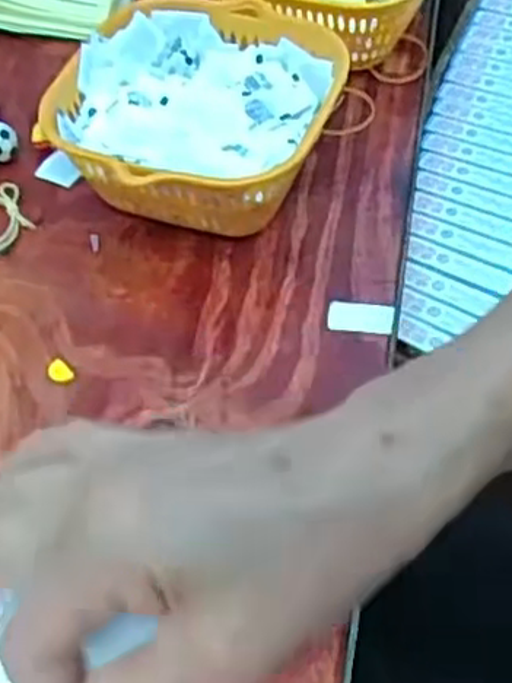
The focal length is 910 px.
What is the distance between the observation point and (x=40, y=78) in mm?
561

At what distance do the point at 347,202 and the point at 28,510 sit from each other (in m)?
0.284

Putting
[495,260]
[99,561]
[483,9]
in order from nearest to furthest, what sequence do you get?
[99,561]
[495,260]
[483,9]

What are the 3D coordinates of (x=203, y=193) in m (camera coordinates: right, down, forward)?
(-0.024, -0.069, 0.423)

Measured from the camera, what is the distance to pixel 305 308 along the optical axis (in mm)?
447

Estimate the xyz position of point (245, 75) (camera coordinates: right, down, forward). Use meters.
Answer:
(-0.005, -0.146, 0.500)

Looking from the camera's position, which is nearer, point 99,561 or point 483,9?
point 99,561

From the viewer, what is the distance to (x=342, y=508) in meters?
0.230

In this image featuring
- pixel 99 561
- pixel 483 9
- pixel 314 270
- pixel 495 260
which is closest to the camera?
pixel 99 561

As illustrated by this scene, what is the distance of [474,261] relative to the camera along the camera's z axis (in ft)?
1.955

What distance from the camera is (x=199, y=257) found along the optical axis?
0.469 m

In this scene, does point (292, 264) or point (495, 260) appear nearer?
point (292, 264)

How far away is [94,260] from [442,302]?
0.749 ft

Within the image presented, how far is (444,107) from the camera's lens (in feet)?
2.264

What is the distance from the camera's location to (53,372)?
0.427 m

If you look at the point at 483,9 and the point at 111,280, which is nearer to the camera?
the point at 111,280

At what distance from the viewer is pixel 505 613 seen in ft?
1.584

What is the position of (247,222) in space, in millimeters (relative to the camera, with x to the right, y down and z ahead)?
(-4, -59, 450)

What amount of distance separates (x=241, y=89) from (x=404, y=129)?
0.334 ft

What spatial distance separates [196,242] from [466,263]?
21.0 cm

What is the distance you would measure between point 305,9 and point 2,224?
8.03 inches

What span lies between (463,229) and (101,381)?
0.299 m

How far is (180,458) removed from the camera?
0.249 m
